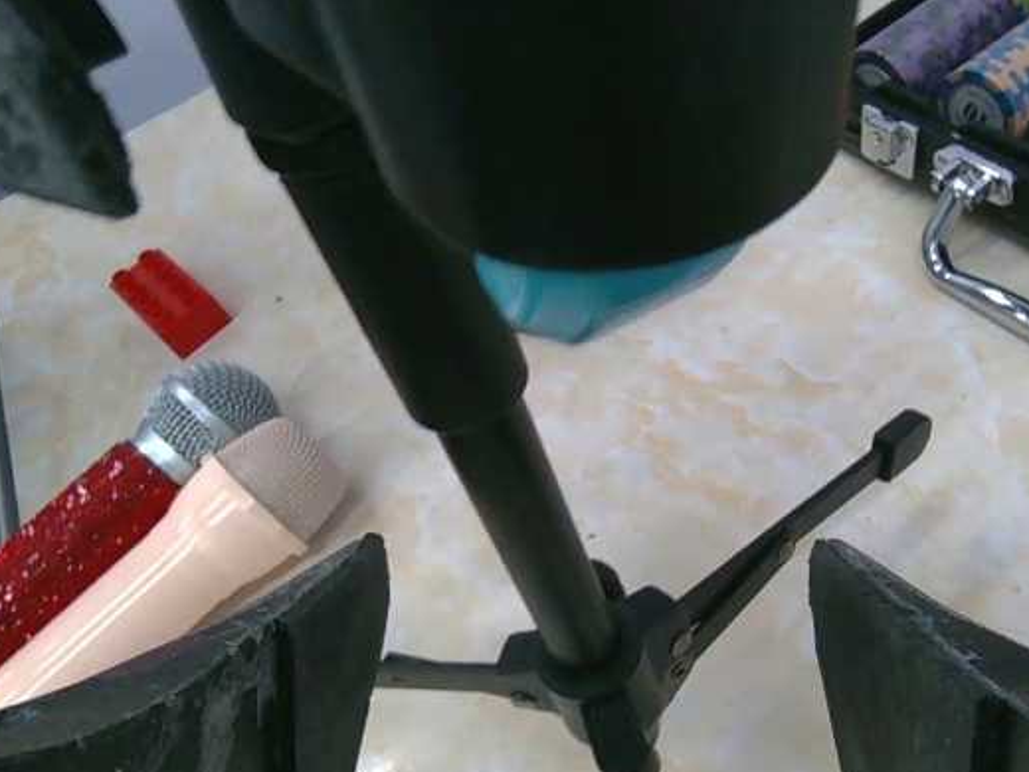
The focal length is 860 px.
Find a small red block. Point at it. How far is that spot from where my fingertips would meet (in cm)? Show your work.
Where the fingertips would meet: at (599, 562), depth: about 14.9 cm
Small red block: at (169, 299), depth: about 41.5 cm
Forward = object depth - fingertip depth = 41.5 - 14.9 = 26.6 cm
Right of the fingertips: about -21.7 cm
Down from the fingertips: about -9.1 cm
Straight-line distance = sqrt(forward^2 + right^2 + down^2) = sqrt(26.6^2 + (-21.7)^2 + (-9.1)^2) = 35.5 cm
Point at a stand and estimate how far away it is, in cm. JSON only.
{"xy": [594, 670], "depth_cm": 15.2}
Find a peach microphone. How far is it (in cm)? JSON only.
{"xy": [256, 501], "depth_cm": 30.0}
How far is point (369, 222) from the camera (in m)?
0.093
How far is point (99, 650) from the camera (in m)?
0.288
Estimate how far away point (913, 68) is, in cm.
35.0
